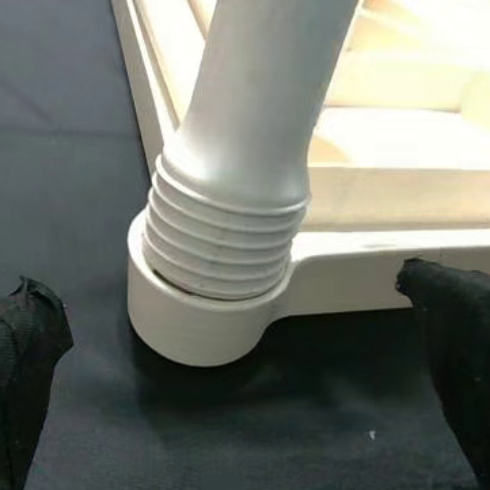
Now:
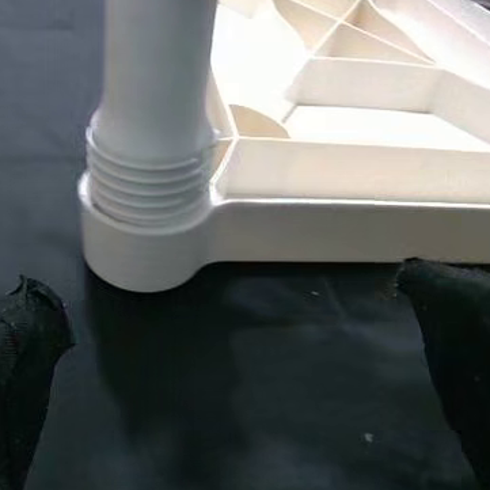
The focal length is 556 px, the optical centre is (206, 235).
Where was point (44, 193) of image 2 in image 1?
[28, 170]
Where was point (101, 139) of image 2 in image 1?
moved
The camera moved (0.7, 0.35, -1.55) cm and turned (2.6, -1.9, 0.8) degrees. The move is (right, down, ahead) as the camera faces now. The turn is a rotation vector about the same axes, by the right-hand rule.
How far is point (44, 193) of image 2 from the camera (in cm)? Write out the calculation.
In image 1: (28, 170)
Lens distortion: small
With the camera's turn undone = (28, 170) rotated by (-2.6, 1.9, -0.8) degrees = (48, 198)
Disparity in y = 198 - 193 = 5 px, too small to triangulate
Estimated depth ≈ 28.0 cm
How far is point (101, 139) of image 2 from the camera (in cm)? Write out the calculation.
In image 1: it moved, so can't triangulate
Estimated depth ≈ 19.9 cm
